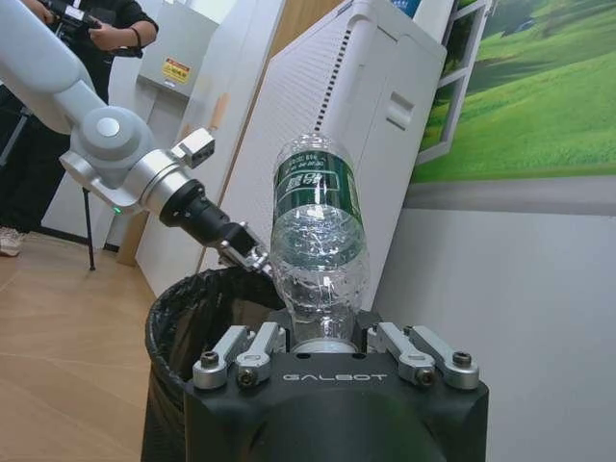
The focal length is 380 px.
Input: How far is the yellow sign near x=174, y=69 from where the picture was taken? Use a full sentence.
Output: As far as I can tell, the yellow sign near x=174, y=69 is 299 cm from the camera.
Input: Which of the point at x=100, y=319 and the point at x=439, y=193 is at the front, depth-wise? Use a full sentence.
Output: In the comparison between the point at x=100, y=319 and the point at x=439, y=193, the closer to the camera is the point at x=439, y=193.
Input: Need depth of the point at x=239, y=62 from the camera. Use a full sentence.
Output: Relative to the camera, the point at x=239, y=62 sits at a depth of 164 cm.
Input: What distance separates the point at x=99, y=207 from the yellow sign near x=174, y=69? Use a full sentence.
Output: The real-world distance between the point at x=99, y=207 and the yellow sign near x=174, y=69 is approximately 124 cm.
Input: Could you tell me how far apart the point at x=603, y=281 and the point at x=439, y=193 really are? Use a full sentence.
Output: The point at x=603, y=281 and the point at x=439, y=193 are 49 cm apart.
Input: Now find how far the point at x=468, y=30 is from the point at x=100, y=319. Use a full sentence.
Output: The 3D distance between the point at x=100, y=319 and the point at x=468, y=30 comes to 160 cm.
